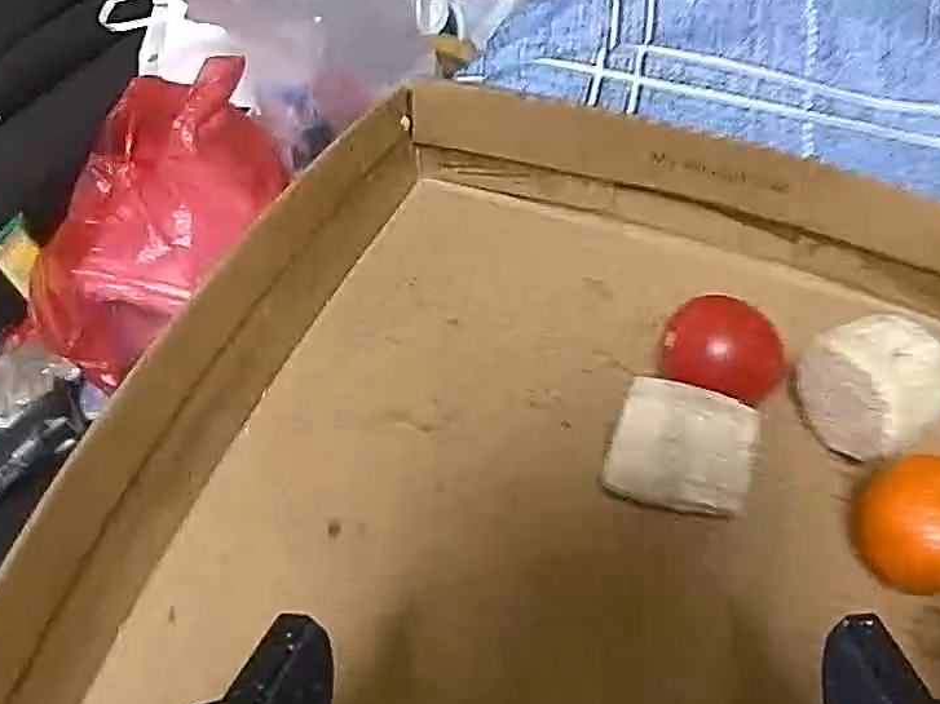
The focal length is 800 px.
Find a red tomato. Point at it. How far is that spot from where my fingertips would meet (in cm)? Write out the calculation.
Where the fingertips would meet: at (577, 618), depth ≈ 13.1 cm
Red tomato: at (722, 342), depth ≈ 18.5 cm
Ahead = object depth - fingertip depth = 18.5 - 13.1 = 5.4 cm
Right of the fingertips ≈ 3.4 cm
Down from the fingertips ≈ -5.1 cm
Total distance = √(ahead² + right² + down²) = √(5.4² + 3.4² + (-5.1)²) = 8.2 cm
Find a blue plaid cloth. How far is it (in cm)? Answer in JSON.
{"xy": [922, 75], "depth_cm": 29.5}
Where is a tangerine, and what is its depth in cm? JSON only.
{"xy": [922, 512], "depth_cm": 16.2}
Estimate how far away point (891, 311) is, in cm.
23.4
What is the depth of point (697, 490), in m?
0.17
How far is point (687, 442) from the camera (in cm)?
16.8
